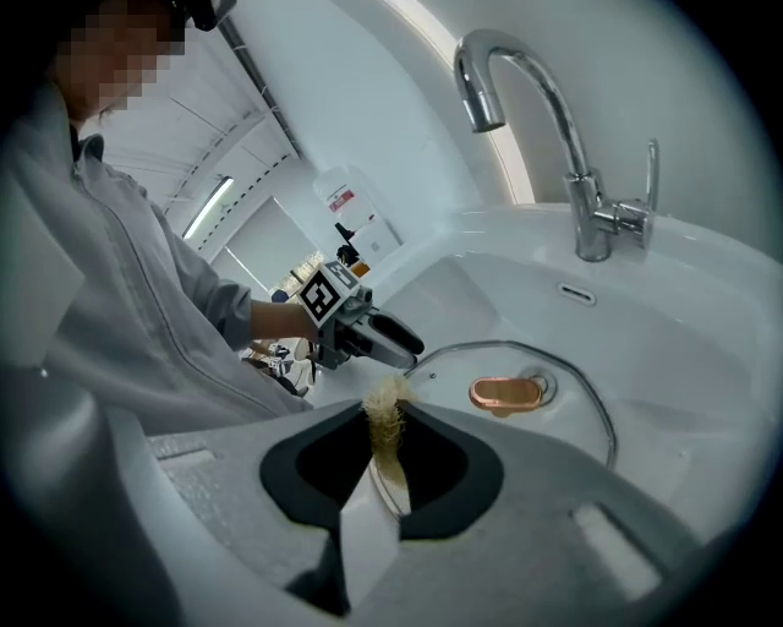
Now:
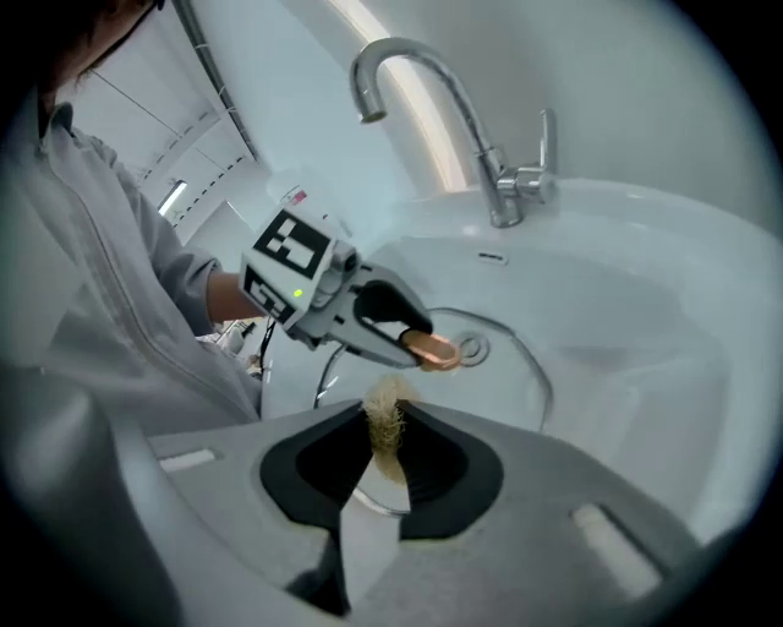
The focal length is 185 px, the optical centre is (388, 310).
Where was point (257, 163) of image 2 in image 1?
[303, 161]
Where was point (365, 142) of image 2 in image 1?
[423, 144]
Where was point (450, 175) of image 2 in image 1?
[518, 187]
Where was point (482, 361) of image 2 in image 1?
[546, 403]
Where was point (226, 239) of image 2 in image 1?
[273, 232]
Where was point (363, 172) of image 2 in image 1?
[420, 175]
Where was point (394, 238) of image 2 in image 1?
[455, 251]
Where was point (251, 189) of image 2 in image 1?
[297, 187]
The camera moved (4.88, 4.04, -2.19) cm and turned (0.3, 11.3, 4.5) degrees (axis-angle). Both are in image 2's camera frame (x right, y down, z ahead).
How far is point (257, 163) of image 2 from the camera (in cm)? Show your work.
In image 1: (303, 161)
Lens distortion: too large to triangulate
Depth: about 265.1 cm
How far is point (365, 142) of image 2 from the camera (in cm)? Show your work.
In image 1: (423, 144)
Lens distortion: too large to triangulate
Depth: about 40.7 cm
